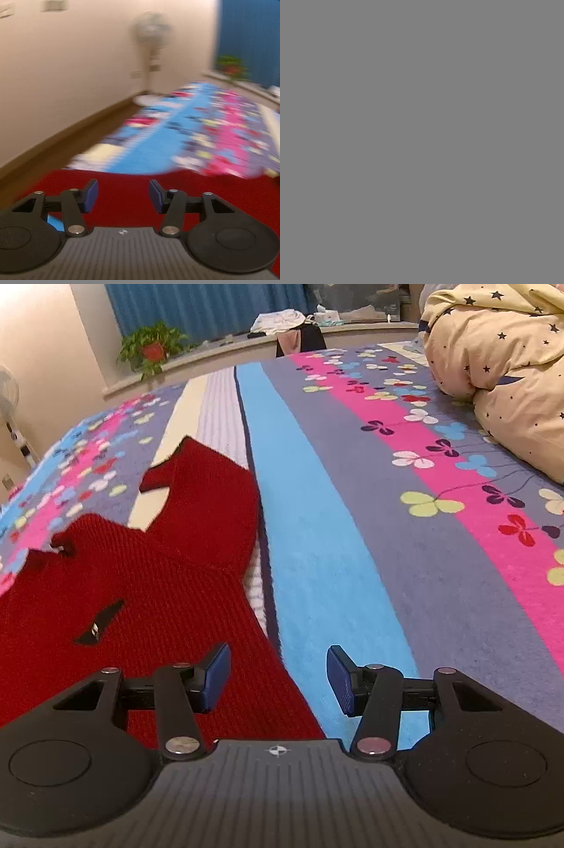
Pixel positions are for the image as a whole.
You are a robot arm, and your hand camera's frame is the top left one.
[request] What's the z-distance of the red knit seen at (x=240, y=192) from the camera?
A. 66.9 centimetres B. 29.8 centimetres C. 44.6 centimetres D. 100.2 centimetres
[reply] B.
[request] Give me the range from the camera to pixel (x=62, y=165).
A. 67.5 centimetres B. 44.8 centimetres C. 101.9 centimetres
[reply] C.
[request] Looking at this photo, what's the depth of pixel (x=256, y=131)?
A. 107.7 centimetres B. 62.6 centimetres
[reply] B.
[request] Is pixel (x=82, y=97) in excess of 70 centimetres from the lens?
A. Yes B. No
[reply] A.
